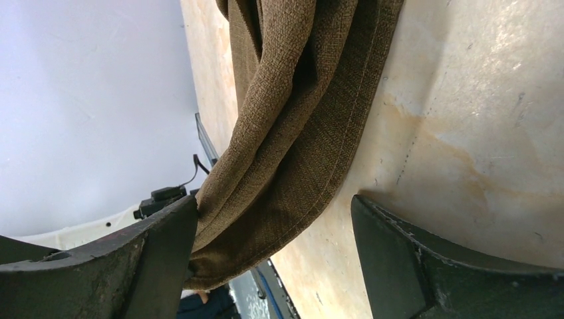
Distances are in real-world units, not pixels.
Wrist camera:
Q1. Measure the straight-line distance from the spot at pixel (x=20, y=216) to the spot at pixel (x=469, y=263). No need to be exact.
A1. approx. 93 cm

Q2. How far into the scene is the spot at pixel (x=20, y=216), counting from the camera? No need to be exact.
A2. approx. 69 cm

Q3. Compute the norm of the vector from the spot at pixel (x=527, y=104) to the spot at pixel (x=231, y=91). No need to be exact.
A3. approx. 31 cm

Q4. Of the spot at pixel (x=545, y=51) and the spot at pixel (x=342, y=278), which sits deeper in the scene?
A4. the spot at pixel (x=342, y=278)

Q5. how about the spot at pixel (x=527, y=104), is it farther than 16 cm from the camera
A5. no

